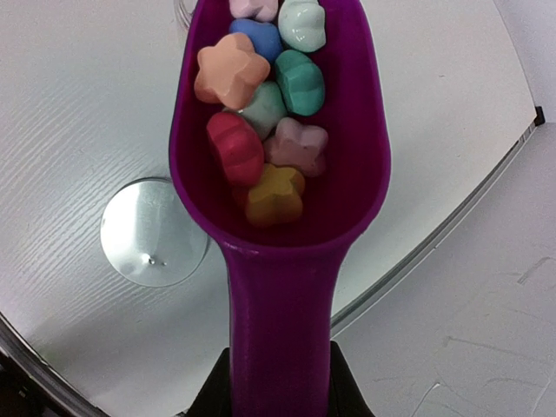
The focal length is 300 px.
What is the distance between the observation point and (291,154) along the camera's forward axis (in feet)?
0.300

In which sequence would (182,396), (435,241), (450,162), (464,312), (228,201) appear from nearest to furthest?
(228,201) → (464,312) → (182,396) → (450,162) → (435,241)

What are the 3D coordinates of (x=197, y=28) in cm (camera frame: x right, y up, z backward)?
(-2.4, 5.9, -8.4)

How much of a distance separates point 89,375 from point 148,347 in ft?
0.254

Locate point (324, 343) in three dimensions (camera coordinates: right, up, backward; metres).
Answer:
(0.012, -0.031, -0.064)

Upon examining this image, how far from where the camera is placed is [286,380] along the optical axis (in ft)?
0.198

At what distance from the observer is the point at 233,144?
8.1 cm

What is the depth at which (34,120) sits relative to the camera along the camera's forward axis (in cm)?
17.7

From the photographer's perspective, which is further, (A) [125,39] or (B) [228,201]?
(A) [125,39]

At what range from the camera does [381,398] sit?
20.9 cm

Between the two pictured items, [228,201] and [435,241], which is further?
[435,241]

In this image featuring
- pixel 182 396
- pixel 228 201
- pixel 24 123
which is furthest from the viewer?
pixel 182 396

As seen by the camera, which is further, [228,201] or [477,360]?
[477,360]

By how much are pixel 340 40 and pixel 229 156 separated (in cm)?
6.1

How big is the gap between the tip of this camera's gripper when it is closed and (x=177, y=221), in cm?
14.6

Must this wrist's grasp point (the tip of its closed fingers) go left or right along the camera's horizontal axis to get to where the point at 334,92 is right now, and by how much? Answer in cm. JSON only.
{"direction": "right", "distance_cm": 2.3}

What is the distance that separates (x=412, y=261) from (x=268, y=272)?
28.6 centimetres

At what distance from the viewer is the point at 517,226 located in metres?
0.253

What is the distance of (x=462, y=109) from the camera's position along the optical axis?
0.910 ft

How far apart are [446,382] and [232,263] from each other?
0.759ft

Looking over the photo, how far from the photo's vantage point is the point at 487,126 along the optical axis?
11.52 inches

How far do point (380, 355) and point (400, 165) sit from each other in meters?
0.183

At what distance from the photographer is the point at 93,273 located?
0.211 meters

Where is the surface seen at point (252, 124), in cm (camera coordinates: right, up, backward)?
(-0.6, 2.6, -9.0)

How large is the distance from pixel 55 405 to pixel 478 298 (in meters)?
0.439

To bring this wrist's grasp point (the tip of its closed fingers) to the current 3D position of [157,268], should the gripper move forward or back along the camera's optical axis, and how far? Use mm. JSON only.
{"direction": "forward", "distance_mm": 123}

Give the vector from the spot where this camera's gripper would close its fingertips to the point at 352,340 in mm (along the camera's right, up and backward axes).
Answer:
(84, -85, -189)
